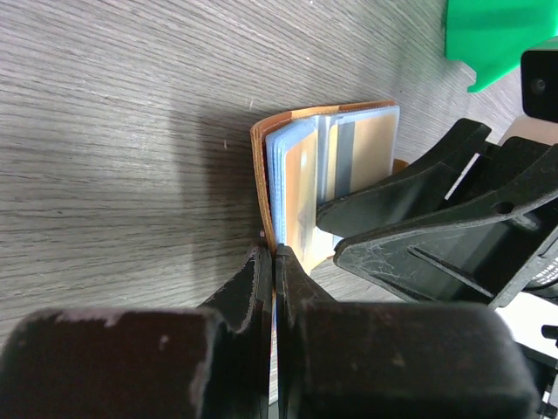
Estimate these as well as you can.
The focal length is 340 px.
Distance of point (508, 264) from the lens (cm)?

16.7

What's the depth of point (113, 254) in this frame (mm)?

130

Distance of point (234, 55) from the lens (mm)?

146

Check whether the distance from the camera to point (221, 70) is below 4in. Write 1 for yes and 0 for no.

0

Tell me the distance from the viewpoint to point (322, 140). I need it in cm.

18.3

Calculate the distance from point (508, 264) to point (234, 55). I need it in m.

0.163

